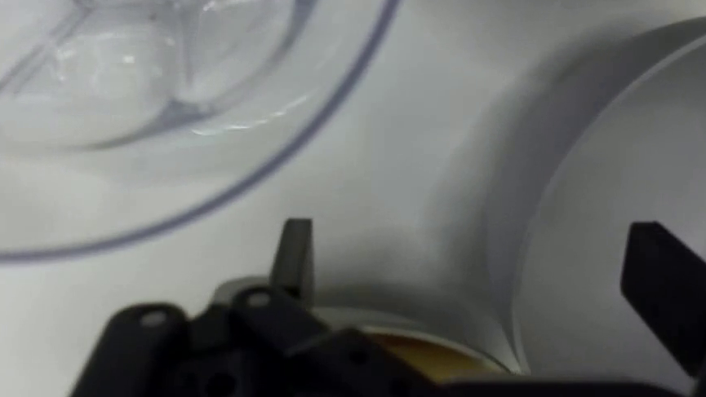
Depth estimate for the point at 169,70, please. roughly 213 millimetres
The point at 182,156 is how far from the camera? roughly 227 millimetres
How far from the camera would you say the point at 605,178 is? roughly 272 millimetres
